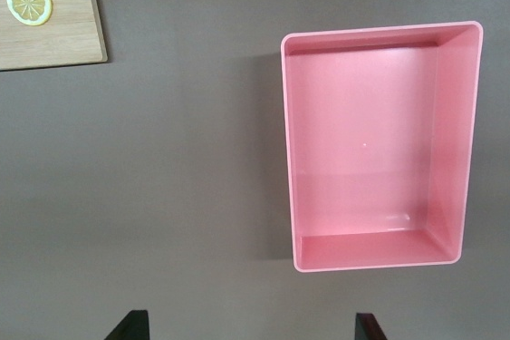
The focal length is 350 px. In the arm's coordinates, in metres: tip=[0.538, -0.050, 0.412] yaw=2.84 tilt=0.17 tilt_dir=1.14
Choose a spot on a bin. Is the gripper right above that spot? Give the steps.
Bin: at (453, 146)
Going straight down, the gripper lands at: (274, 157)
Offset right in the image ≈ 0.253 m
Offset up in the image ≈ 0.025 m
Image right, in the arm's axes = (cos(yaw), sin(yaw)) = (cos(2.84), sin(2.84)) = (-0.955, 0.297)
Image up, in the arm's axes = (-sin(yaw), cos(yaw)) = (-0.297, -0.955)
Move = offset right × image right + offset up × image up = 0.253 × (-0.955, 0.297) + 0.025 × (-0.297, -0.955) = (-0.249, 0.051) m
Goal = tip + move = (0.538, -0.050) + (-0.249, 0.051) = (0.289, 0.001) m
Distance to move = √((-0.249)² + 0.051²) = 0.254 m
Lined up (within 0.02 m)? 0.254 ≥ 0.02, so no
